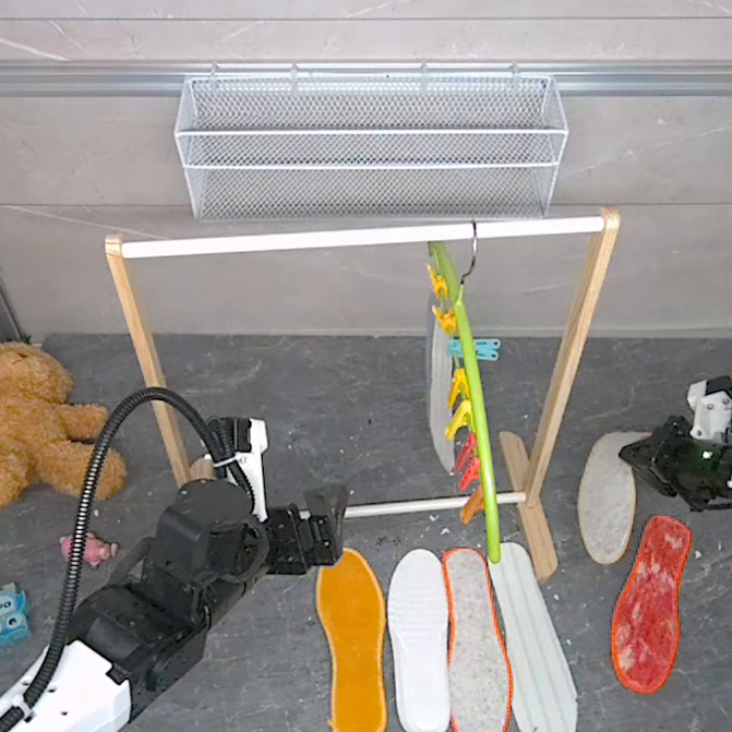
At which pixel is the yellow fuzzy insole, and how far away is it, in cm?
(352, 614), 94.2 cm
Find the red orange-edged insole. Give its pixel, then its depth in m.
(648, 610), 0.946 m
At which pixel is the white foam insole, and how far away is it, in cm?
(422, 651), 90.6 cm
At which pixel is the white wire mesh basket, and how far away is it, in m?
(274, 162), 0.951 m
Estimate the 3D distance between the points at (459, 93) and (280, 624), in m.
0.660
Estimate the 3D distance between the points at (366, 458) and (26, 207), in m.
0.577
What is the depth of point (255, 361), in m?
1.207
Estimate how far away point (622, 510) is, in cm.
91.6
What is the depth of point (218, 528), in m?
0.577
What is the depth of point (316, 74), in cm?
90.9
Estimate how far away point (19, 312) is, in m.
1.222
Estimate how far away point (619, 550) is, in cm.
90.4
